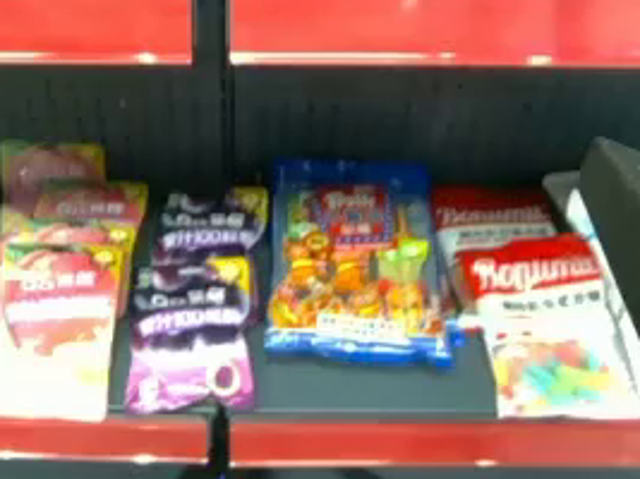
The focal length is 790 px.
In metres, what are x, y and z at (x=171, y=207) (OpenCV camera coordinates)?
(-0.155, -0.033, 0.806)

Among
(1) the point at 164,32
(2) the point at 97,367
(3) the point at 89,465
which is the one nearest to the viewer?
(1) the point at 164,32

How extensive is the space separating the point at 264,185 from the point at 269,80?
0.12 metres

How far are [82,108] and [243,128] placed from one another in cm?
16.9

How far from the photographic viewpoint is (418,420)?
69.2 cm

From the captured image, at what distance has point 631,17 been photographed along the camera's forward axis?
39.1 cm

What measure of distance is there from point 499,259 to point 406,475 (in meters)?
0.43

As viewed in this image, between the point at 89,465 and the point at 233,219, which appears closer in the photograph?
the point at 233,219

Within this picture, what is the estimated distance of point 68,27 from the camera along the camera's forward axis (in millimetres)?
368

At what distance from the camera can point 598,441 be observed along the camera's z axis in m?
0.72

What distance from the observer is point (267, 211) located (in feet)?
2.62

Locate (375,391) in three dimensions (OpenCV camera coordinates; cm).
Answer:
(4.5, 13.1, 69.8)

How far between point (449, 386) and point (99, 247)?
1.128 feet

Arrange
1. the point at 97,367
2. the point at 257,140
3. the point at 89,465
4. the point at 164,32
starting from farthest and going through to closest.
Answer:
the point at 89,465
the point at 257,140
the point at 97,367
the point at 164,32

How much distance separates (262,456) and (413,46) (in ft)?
1.39

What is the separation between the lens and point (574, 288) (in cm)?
74.2

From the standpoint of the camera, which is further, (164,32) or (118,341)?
(118,341)

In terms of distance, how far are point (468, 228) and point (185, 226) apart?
0.926 feet

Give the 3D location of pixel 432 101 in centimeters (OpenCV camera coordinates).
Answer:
(11.1, -13.9, 81.0)

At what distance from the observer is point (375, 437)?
27.28 inches

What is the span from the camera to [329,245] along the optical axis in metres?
0.76

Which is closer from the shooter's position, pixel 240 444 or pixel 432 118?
pixel 240 444

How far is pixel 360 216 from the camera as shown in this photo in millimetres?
785
